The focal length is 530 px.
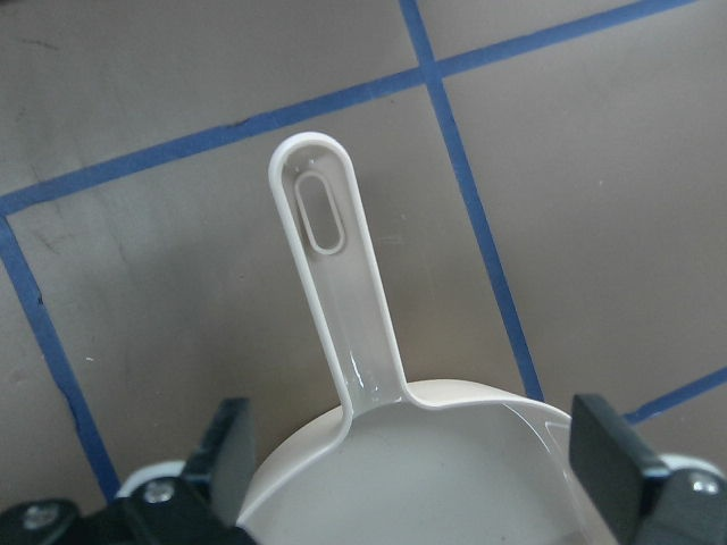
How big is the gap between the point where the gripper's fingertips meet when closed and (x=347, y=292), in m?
0.141

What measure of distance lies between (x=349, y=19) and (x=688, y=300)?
268mm

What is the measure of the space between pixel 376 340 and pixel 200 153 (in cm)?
13.8

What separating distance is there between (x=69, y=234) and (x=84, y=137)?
0.049m

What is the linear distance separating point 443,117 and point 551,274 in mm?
113

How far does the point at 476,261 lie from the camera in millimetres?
309

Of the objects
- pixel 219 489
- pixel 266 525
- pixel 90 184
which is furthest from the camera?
pixel 266 525

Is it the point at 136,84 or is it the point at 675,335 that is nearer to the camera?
the point at 136,84

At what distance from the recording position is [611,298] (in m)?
0.327

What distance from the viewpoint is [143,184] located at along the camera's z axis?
0.895 ft

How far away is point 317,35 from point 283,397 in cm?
19.7

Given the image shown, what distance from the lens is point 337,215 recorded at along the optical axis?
11.46 inches

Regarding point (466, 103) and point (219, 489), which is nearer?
point (219, 489)

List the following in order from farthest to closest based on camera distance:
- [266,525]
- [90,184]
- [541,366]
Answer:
[541,366] → [266,525] → [90,184]

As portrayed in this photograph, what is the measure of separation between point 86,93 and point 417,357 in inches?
8.75

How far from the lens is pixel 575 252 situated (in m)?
0.320

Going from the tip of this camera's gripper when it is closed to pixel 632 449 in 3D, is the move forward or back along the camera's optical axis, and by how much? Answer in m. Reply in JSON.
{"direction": "back", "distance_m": 0.047}

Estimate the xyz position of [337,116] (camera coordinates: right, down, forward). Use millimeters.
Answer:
(-19, -84, 289)

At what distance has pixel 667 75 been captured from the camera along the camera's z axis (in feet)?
1.061

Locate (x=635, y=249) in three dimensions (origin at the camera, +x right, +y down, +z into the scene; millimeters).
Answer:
(162, -13, 327)

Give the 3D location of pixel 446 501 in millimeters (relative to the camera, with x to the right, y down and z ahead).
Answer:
(44, 137, 314)

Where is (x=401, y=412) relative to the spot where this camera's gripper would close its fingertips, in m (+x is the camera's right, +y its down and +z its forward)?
(0.005, 0.043, 0.147)

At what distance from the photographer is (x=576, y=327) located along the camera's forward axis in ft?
1.061

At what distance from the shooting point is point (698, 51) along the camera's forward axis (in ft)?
1.071

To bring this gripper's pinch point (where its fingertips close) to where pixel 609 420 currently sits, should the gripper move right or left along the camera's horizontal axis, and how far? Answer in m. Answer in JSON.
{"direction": "right", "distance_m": 0.044}

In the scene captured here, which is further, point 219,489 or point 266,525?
point 266,525

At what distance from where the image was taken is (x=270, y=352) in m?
0.291
